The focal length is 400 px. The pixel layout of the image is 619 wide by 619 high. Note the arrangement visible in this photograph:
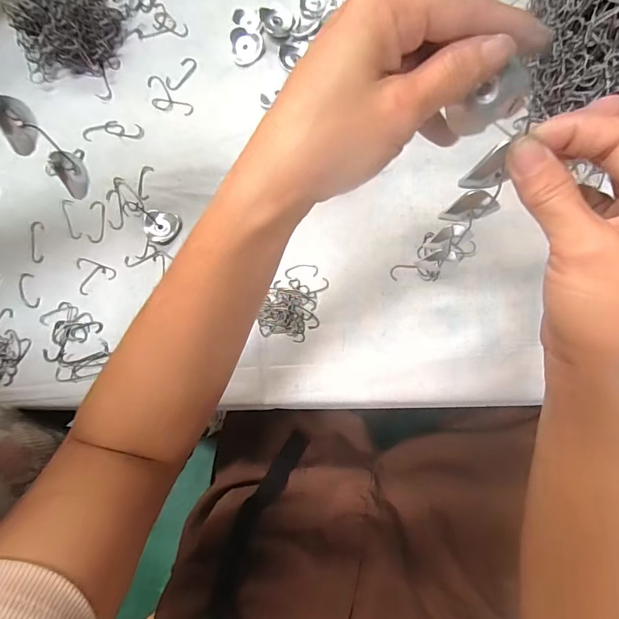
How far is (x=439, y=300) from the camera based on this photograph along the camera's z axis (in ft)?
1.248

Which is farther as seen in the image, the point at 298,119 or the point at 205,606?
the point at 205,606

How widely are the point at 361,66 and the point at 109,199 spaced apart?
0.358 meters

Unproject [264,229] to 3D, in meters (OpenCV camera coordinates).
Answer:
(-0.019, -0.035, 0.177)

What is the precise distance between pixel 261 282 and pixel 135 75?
0.375 meters

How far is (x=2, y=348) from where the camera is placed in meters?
0.411

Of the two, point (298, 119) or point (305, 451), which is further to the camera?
point (305, 451)

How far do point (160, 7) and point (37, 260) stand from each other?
0.306 meters

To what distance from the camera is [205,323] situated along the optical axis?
203 millimetres

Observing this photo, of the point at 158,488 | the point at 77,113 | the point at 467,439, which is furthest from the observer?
the point at 467,439

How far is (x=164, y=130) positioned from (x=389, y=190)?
0.244 meters

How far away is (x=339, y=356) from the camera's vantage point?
38.4 cm

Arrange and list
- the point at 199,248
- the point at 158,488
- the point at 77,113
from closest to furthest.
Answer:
1. the point at 199,248
2. the point at 158,488
3. the point at 77,113

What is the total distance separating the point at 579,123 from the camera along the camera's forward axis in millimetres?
162

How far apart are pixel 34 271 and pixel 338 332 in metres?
0.316

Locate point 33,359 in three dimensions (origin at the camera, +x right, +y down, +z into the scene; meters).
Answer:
(-0.272, 0.050, 0.407)

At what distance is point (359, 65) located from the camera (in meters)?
0.151

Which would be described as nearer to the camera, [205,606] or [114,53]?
[205,606]

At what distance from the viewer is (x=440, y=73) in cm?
16.1

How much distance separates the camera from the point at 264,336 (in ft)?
1.285

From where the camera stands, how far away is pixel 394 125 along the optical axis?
0.158 m

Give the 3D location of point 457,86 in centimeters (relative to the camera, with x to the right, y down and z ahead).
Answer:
(6.1, -9.2, 16.6)

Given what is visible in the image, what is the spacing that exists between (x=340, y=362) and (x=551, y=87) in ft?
1.059
